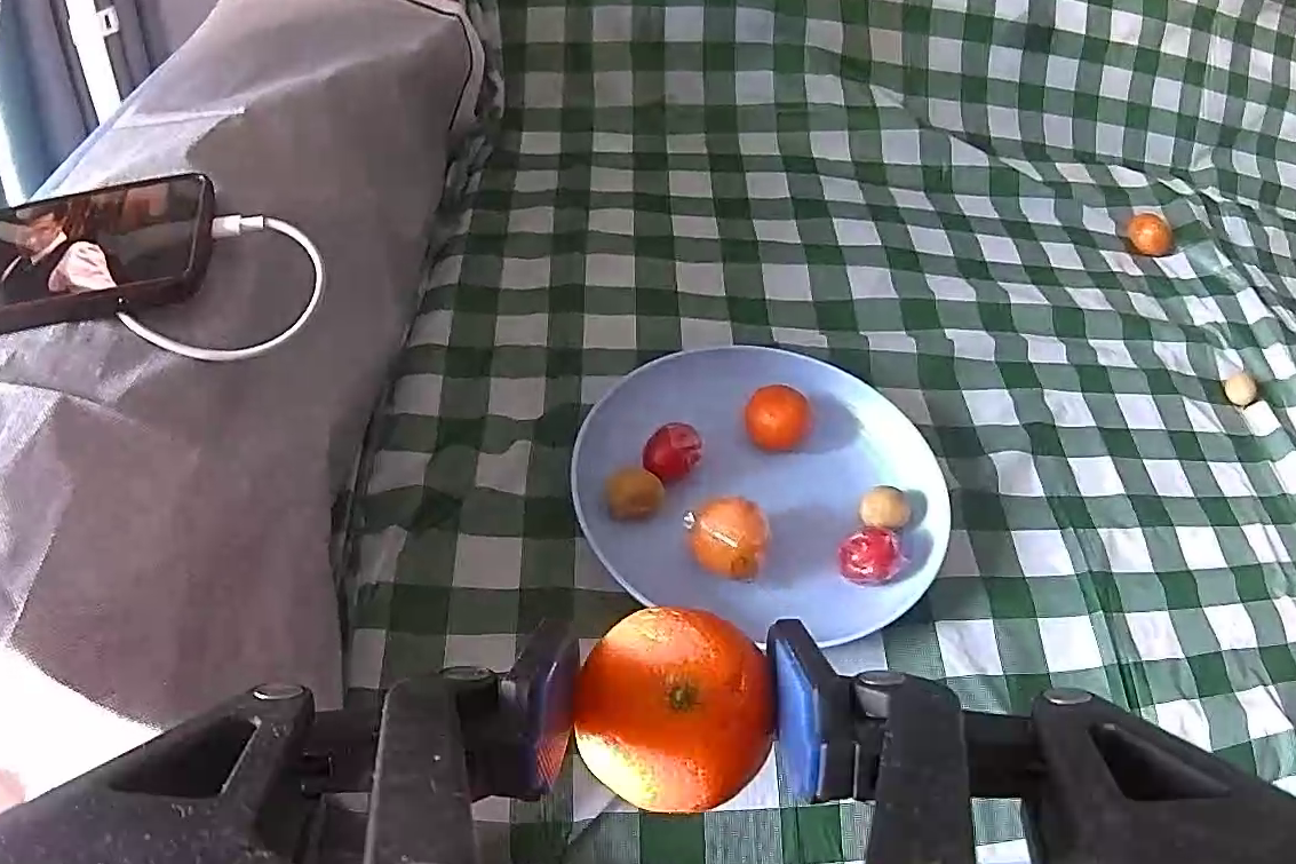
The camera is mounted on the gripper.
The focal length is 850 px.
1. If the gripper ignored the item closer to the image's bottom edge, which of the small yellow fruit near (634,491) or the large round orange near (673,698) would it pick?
the small yellow fruit
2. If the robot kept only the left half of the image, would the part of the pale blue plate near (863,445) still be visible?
no
